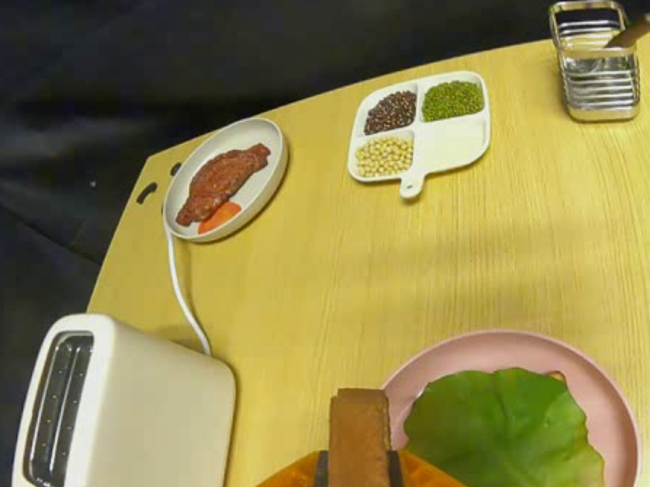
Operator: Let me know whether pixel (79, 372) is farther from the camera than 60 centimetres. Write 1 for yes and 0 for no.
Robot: 0
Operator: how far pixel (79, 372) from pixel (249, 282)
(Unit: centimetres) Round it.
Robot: 23 centimetres.
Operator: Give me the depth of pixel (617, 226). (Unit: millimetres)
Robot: 330 millimetres.
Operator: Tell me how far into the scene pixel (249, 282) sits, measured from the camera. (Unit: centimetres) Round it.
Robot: 51 centimetres.
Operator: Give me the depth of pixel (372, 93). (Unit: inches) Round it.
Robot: 22 inches.
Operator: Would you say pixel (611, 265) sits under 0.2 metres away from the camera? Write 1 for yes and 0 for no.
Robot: 0
